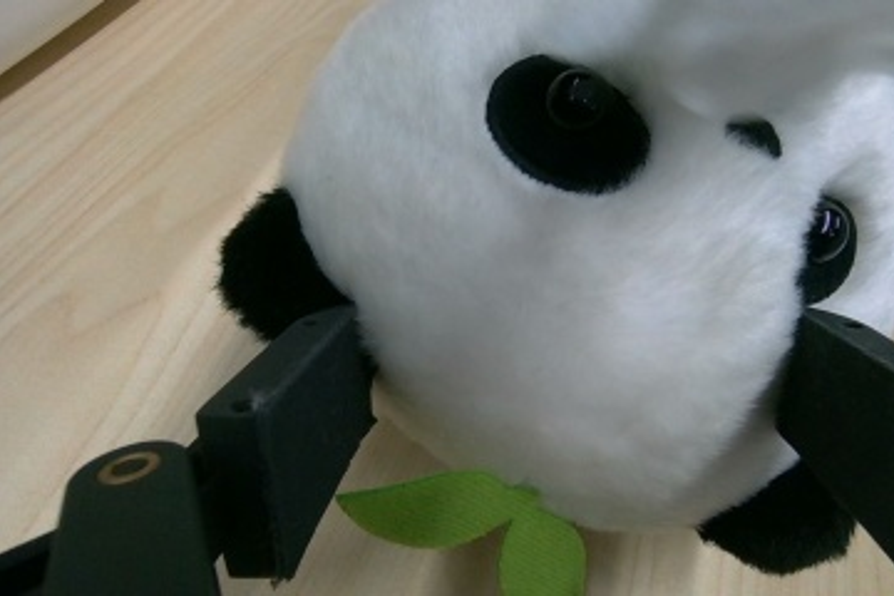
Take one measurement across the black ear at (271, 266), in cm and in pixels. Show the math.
Physical size ≈ 1.6 cm
Opposite edges: (222, 292), (307, 247)
Size in pixels = √((307 − 222)² + (292 − 247)²) = 96 px
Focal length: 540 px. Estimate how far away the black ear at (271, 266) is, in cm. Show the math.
Distance from the camera = focal length × physical size ÷ size in pixels = 540 × 1.6 ÷ 96 = 9.0 cm
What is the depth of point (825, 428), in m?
0.076
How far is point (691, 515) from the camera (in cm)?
8.9
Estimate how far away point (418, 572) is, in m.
0.133
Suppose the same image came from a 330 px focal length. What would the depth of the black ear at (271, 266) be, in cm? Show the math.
Distance from the camera = focal length × physical size ÷ size in pixels = 330 × 1.6 ÷ 96 = 5.5 cm
